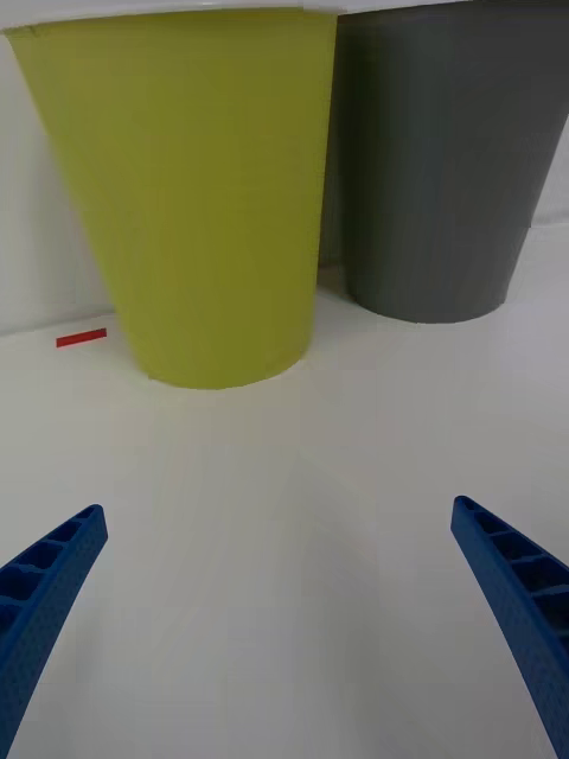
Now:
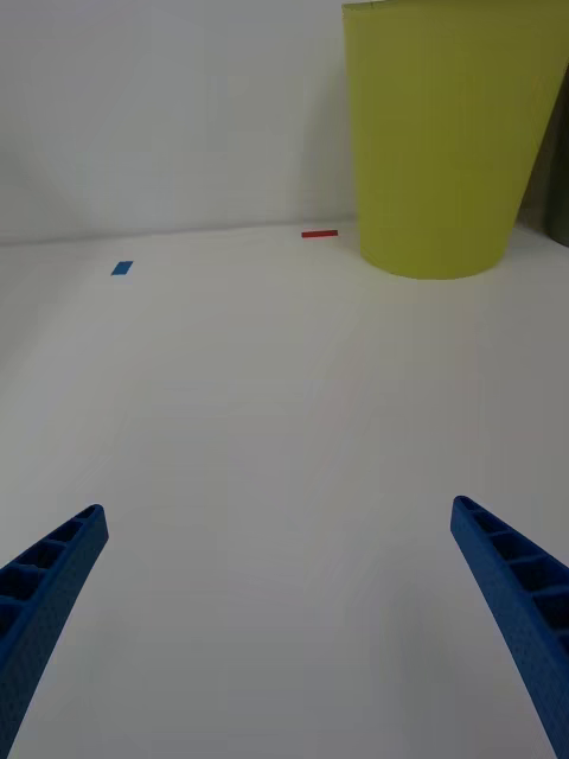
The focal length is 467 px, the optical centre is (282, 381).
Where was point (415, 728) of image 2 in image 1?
out of view
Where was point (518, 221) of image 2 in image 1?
[319, 286]
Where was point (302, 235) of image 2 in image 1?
[57, 342]
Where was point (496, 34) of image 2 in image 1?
[226, 72]
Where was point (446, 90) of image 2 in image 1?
[179, 149]
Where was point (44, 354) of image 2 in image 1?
out of view
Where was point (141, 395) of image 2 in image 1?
out of view
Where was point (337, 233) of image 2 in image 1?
[104, 332]
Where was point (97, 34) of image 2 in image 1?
out of view
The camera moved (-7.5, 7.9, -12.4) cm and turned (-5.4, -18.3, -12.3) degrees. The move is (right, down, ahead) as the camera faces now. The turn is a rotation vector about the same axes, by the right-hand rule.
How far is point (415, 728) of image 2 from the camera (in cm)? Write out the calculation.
Match in image 1: out of view, so can't triangulate
Depth by eye: about 16.9 cm
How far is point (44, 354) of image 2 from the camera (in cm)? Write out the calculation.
Match in image 1: out of view, so can't triangulate
Depth by eye: about 41.3 cm
